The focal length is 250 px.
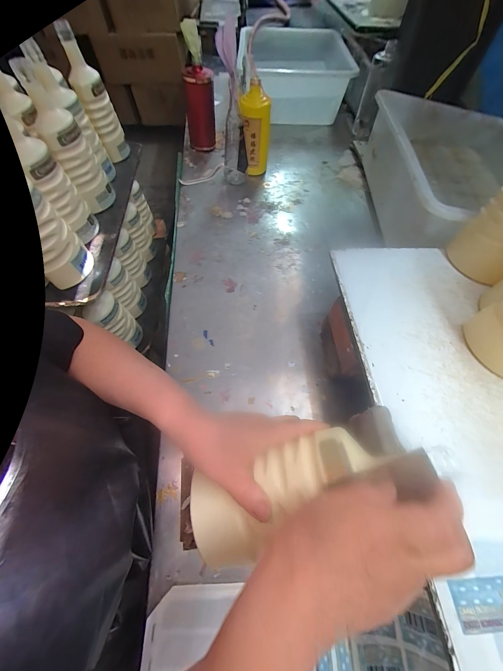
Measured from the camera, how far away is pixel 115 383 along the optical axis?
29.6 centimetres

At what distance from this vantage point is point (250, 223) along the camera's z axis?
2.108ft

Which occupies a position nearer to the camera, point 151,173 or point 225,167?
point 225,167

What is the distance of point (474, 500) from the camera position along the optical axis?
0.258 meters

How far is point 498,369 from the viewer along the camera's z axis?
0.336 m

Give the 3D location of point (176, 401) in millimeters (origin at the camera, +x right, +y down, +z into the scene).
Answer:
(-83, 74, 284)

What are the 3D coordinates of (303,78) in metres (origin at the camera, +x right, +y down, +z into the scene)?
(0.140, -0.698, 0.693)

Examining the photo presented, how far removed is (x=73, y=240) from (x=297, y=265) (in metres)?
0.449

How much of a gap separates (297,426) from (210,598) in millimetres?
240

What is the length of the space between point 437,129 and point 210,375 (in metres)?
0.889

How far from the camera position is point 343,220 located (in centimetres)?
65.1

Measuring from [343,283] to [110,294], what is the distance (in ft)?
1.776

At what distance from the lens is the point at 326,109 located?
84.2 cm

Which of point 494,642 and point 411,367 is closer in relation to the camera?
point 494,642

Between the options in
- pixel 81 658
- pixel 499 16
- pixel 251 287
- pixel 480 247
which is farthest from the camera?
pixel 499 16

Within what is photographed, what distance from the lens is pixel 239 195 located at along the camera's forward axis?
2.350 ft

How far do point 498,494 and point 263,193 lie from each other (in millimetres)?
738

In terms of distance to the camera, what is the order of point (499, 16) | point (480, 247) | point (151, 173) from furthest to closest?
point (151, 173), point (499, 16), point (480, 247)

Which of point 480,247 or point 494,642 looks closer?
point 494,642

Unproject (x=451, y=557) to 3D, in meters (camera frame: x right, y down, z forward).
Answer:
(0.123, 0.136, 0.156)

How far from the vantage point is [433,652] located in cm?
26.6

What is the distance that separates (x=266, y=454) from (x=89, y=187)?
632mm

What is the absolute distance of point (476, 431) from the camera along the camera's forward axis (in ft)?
0.966
